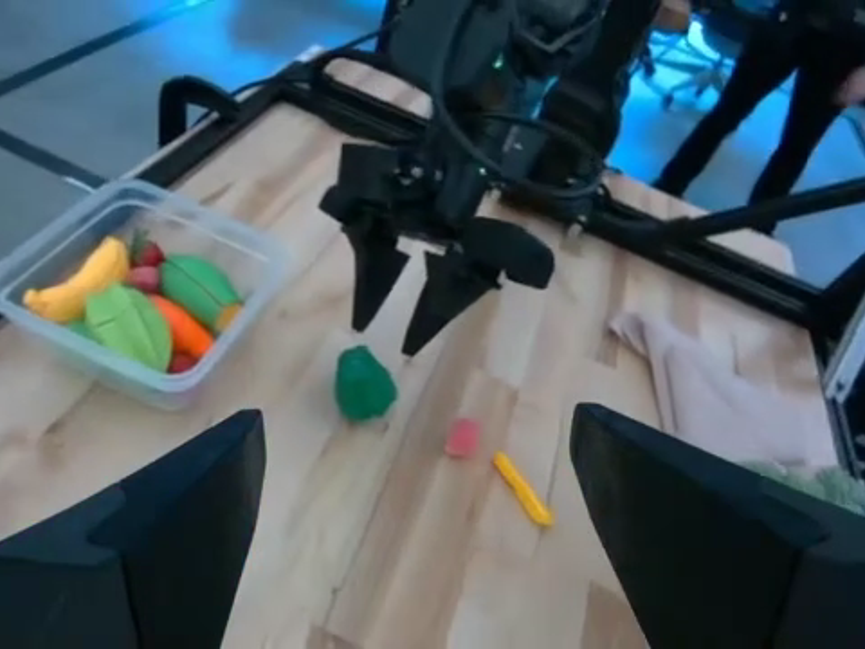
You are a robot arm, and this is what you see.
The width across the fruit @ (127, 323) works out to 64 millimeters.
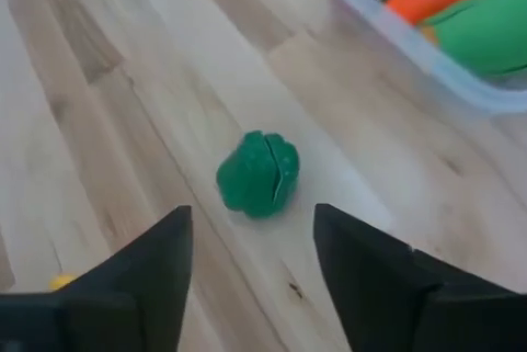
The width across the dark green lobed toy vegetable @ (259, 171) works out to 42 millimeters.
